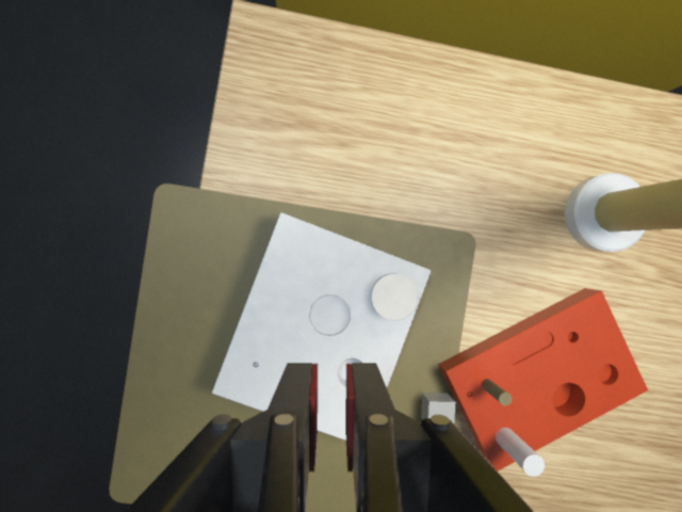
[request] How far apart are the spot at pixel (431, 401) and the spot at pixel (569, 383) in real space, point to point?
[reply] 17.4 cm
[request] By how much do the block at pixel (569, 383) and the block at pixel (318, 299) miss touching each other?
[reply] 6.1 cm
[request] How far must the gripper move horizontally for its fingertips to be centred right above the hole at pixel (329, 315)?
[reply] 1.7 cm
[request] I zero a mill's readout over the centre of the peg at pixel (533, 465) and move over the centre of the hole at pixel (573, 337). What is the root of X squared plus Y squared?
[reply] 13.4 cm
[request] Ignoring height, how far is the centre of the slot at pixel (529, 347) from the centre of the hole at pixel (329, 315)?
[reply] 22.5 cm
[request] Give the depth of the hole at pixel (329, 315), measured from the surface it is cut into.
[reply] 0.6 cm
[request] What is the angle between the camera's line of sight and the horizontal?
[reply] 86 deg
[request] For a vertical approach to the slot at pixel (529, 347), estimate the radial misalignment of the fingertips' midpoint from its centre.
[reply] 23.6 cm
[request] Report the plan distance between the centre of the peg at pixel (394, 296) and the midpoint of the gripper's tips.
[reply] 7.2 cm
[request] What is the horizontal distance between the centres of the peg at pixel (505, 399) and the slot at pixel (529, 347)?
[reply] 6.2 cm
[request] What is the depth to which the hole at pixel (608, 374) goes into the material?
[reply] 1.1 cm
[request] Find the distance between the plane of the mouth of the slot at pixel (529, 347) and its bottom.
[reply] 0.3 cm
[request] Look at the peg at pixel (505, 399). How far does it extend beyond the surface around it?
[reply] 4.3 cm
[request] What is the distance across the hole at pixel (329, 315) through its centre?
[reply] 4.2 cm
